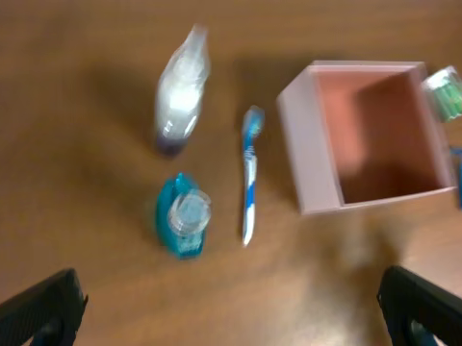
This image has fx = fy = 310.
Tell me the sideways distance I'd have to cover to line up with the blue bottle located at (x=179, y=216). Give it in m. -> Maybe 0.043 metres left.
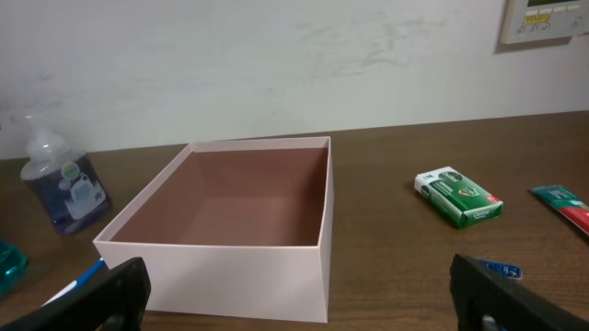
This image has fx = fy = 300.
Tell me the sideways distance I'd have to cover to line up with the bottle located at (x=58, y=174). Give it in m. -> Maybe 0.311 metres left.
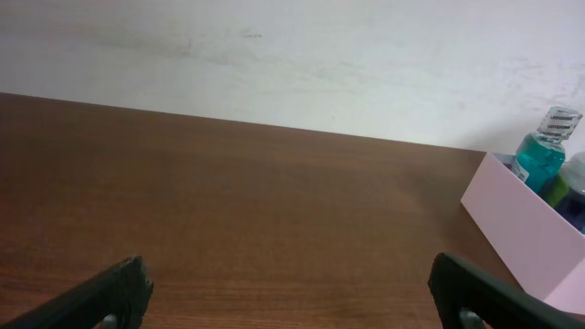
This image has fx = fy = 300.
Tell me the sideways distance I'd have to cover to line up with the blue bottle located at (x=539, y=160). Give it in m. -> Maybe 0.309 metres right.
